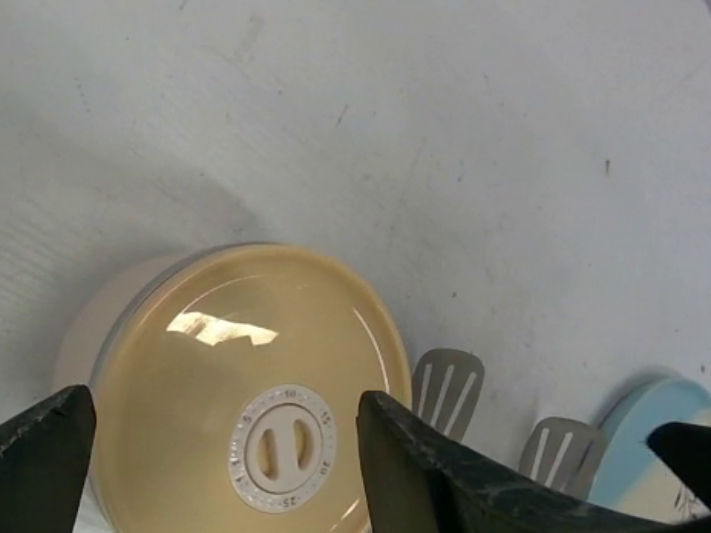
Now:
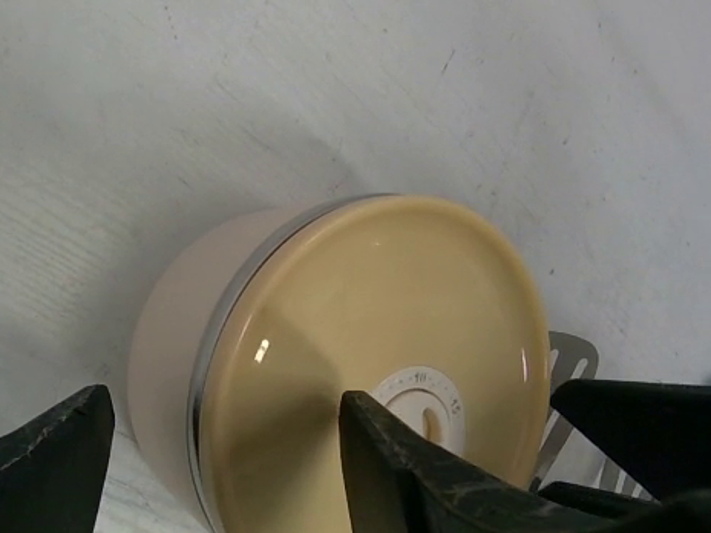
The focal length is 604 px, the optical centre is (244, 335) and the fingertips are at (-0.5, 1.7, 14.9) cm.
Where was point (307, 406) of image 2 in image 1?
[187, 421]
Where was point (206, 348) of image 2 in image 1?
[97, 373]
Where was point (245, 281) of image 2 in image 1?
[128, 317]
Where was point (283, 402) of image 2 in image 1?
[163, 416]
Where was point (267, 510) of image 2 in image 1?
[155, 512]
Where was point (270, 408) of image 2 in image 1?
[152, 421]
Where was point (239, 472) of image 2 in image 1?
[124, 475]
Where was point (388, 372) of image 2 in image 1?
[260, 390]
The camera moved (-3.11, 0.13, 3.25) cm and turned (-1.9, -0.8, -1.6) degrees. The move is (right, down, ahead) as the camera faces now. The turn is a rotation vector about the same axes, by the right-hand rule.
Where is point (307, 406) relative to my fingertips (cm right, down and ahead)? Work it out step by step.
Match in image 1: (187, 421)
Lens distortion: small
With the camera's turn undone = (187, 421) rotated by (1.9, 0.8, 1.6) degrees = (194, 399)
Parallax in x = 194 - 307 = -113 px
Pixels from centre = 194 - 244 = -50 px
Depth = (focal length × move right - pixels from centre × move ahead) / parallax = (604 × (-3.11) - (-50) × 3.25) / (-113) = (-1878.44 - (-162.5)) / (-113) = -1715.94 / (-113) = 15.2 cm
Right of the camera = (x - centre x) × depth / focal length = (307 - 244) × 15.2 / 604 = 1.6 cm
Down from the camera = (y - centre y) × depth / focal length = (406 - 335) × 15.2 / 604 = 1.8 cm
Offset = (right, down, depth) - fingertips = (1.6, 1.8, 15.2) - (-0.5, 1.7, 14.9) = (2.1, 0.1, 0.3) cm
Between the fingers? maybe
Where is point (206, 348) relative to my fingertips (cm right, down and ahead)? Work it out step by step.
Match in image 1: (97, 373)
Lens distortion: small
With the camera's turn undone = (97, 373) rotated by (1.9, 0.8, 1.6) degrees = (105, 349)
Parallax in x = 105 - 206 = -101 px
Pixels from centre = 105 - 244 = -139 px
Depth = (focal length × move right - pixels from centre × move ahead) / parallax = (604 × (-3.11) - (-139) × 3.25) / (-101) = (-1878.44 - (-451.75)) / (-101) = -1426.69 / (-101) = 14.1 cm
Right of the camera = (x - centre x) × depth / focal length = (206 - 244) × 14.1 / 604 = -0.9 cm
Down from the camera = (y - centre y) × depth / focal length = (348 - 335) × 14.1 / 604 = 0.3 cm
Offset = (right, down, depth) - fingertips = (-0.9, 0.3, 14.1) - (-0.5, 1.7, 14.9) = (-0.4, -1.4, -0.8) cm
Between the fingers? maybe
